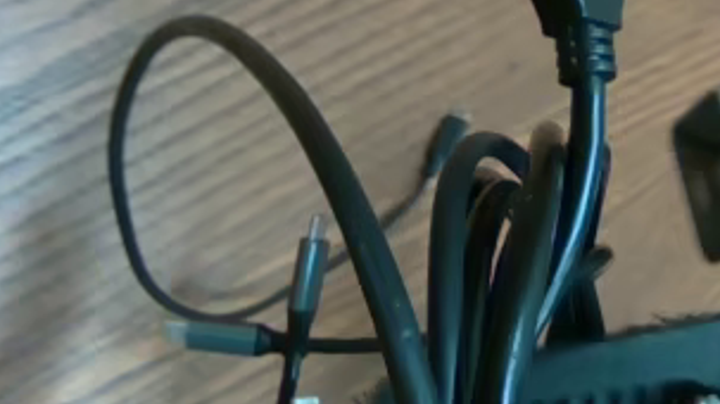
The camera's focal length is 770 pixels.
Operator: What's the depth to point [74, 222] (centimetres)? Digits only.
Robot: 28.9
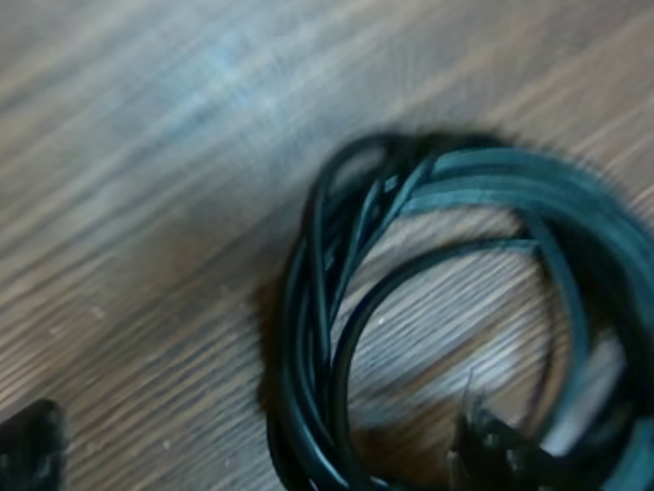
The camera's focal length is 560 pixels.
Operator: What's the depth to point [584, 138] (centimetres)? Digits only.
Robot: 17.1
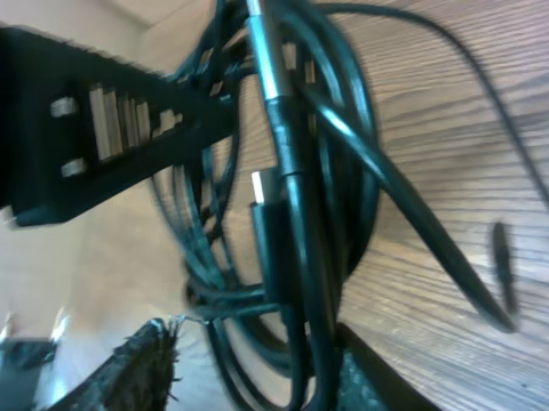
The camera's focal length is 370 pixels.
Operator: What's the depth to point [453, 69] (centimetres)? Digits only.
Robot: 28.5
